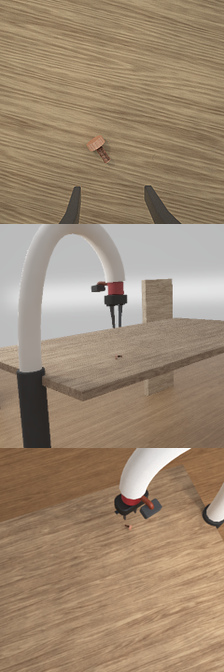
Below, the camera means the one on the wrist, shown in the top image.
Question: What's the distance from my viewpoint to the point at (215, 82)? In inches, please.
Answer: Approx. 10.0 in

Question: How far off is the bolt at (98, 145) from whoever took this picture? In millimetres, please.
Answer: Approx. 239 mm

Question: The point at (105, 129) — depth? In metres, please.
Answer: Approx. 0.256 m

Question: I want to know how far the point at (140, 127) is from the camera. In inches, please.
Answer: Approx. 10.2 in

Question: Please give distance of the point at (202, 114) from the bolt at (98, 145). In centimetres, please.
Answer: Approx. 11.6 cm

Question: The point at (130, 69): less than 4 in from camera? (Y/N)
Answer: N

